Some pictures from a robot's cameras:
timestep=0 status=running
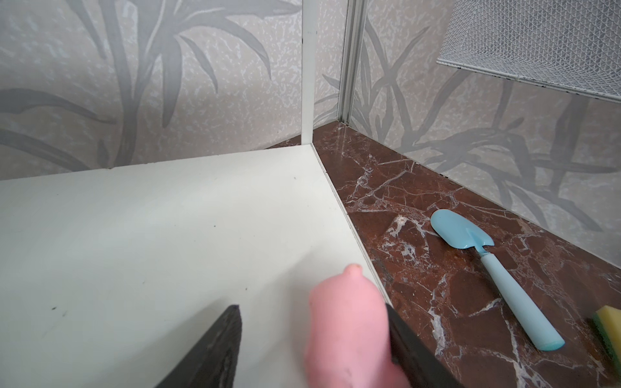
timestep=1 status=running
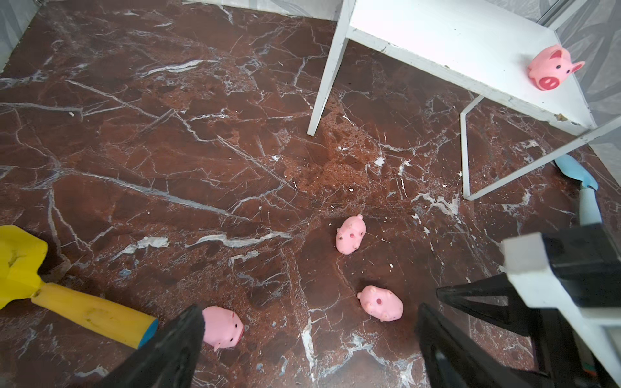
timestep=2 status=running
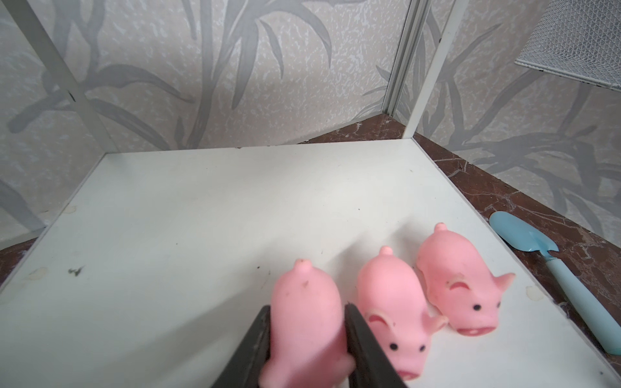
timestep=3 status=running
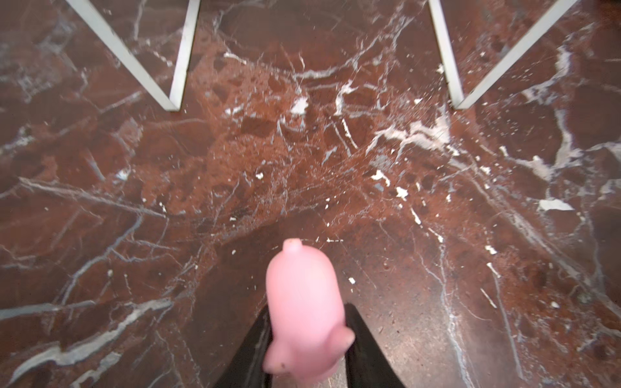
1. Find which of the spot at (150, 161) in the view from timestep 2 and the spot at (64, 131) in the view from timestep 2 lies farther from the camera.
the spot at (64, 131) in the view from timestep 2
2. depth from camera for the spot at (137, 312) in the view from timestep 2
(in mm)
107 millimetres
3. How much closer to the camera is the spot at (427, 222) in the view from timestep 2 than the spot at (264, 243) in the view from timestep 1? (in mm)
120 millimetres
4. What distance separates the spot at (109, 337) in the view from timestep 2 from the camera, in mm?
99 millimetres
